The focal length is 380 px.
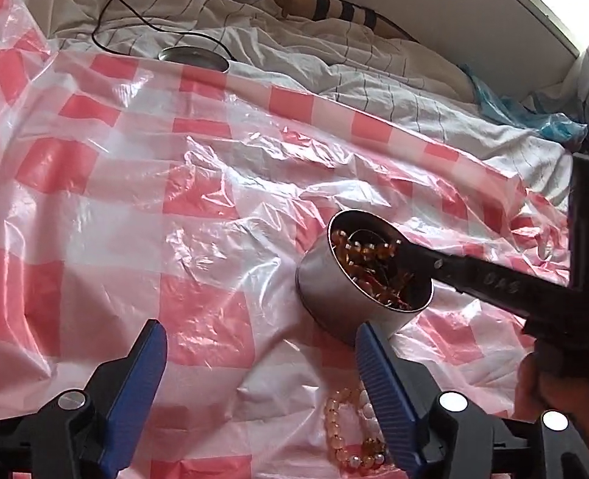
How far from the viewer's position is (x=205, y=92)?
16.20 inches

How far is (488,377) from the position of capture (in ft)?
0.93

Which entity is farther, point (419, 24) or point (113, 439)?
point (419, 24)

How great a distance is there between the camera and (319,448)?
7.65 inches

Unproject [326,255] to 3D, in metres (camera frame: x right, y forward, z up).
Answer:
(0.022, 0.260, -0.011)

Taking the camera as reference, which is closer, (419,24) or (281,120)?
(281,120)

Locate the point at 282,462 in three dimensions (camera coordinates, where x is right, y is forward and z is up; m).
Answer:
(-0.004, 0.180, -0.122)

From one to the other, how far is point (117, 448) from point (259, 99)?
1.427ft

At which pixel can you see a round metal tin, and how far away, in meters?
(326, 289), 0.258 meters

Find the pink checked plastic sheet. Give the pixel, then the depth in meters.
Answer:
(18, 177), 0.201 meters

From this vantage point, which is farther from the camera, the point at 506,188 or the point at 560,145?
the point at 560,145

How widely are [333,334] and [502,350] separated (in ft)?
0.57

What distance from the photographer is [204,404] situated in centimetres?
18.0

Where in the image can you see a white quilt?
(384, 79)

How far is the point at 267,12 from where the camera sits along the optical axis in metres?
0.70

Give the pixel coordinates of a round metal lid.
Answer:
(195, 58)

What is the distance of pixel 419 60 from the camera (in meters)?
0.86

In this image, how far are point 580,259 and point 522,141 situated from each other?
787mm

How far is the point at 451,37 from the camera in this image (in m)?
0.96

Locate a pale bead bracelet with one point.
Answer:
(344, 429)

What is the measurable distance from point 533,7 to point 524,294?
4.144 feet

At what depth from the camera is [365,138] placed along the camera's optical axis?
48.4cm
